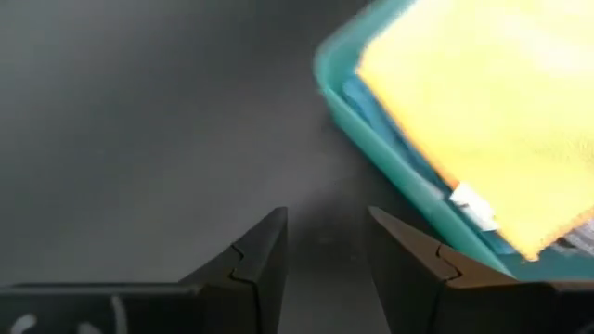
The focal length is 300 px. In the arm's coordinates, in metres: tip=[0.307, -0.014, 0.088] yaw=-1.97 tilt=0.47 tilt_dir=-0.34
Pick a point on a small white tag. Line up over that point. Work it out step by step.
Small white tag: at (472, 206)
Where the gripper would land: (319, 214)
Gap right in the image ≈ 0.073 m
Gap up in the image ≈ 0.006 m
Image right, in the arm's axes = (cos(yaw), sin(yaw)) = (cos(-1.97), sin(-1.97)) = (-0.389, -0.921)
Image up, in the arm's axes = (-sin(yaw), cos(yaw)) = (0.921, -0.389)
Move = gap right * image right + gap up * image up = 0.073 * (-0.389, -0.921) + 0.006 * (0.921, -0.389) = (-0.023, -0.070) m
Target = tip + move = (0.307, -0.014) + (-0.023, -0.070) = (0.284, -0.084) m
Distance to move = sqrt((-0.023)^2 + (-0.070)^2) = 0.074 m
Lined up to begin with (within 0.02 m)? 0.074 >= 0.02, so no
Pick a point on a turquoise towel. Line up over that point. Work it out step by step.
Turquoise towel: at (390, 131)
Where the gripper would land: (319, 214)
Gap right in the image ≈ 0.036 m
Gap up in the image ≈ 0.046 m
Image right, in the arm's axes = (cos(yaw), sin(yaw)) = (cos(-1.97), sin(-1.97)) = (-0.389, -0.921)
Image up, in the arm's axes = (-sin(yaw), cos(yaw)) = (0.921, -0.389)
Move = gap right * image right + gap up * image up = 0.036 * (-0.389, -0.921) + 0.046 * (0.921, -0.389) = (0.028, -0.051) m
Target = tip + move = (0.307, -0.014) + (0.028, -0.051) = (0.335, -0.065) m
Distance to move = sqrt(0.028^2 + (-0.051)^2) = 0.058 m
Lined up to begin with (within 0.02 m)? 0.058 >= 0.02, so no
